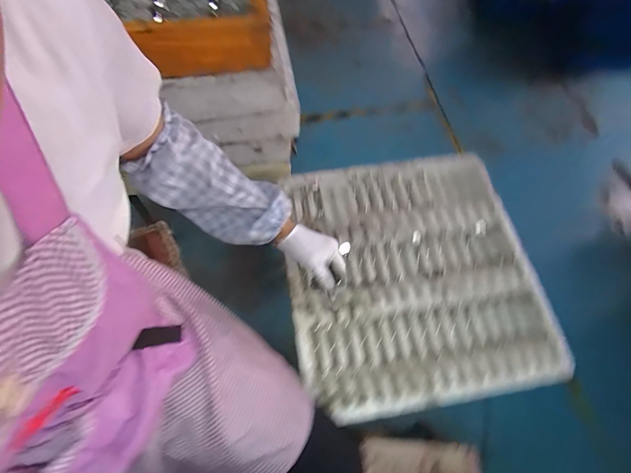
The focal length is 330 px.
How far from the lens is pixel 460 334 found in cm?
71.5

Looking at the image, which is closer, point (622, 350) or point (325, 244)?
point (325, 244)

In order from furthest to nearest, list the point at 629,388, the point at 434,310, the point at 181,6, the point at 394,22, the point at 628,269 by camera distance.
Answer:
the point at 394,22, the point at 628,269, the point at 629,388, the point at 434,310, the point at 181,6

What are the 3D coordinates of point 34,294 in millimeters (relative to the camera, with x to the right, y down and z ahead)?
(-184, 38, 217)

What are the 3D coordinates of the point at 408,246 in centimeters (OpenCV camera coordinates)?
(21.9, 2.5, 78.1)

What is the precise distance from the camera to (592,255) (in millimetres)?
1873

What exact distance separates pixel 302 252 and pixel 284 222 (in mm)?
52

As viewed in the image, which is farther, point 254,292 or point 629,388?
point 629,388

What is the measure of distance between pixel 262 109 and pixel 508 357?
2.356ft

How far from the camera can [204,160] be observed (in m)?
0.464

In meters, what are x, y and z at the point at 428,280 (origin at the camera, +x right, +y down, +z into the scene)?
(0.256, 0.100, 0.750)

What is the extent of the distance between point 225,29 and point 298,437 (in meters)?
0.646

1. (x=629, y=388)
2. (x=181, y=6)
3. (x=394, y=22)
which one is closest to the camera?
(x=181, y=6)

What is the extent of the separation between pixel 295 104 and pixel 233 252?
765mm

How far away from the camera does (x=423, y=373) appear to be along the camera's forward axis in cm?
66.5

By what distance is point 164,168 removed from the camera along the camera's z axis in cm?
43.5

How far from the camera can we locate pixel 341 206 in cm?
89.3

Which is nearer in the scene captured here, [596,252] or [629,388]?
[629,388]

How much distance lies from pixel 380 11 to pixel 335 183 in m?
1.912

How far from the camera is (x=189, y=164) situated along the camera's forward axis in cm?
46.4

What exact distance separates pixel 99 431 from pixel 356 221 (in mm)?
597

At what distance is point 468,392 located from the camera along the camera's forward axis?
2.105ft

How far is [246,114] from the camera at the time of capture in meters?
0.647
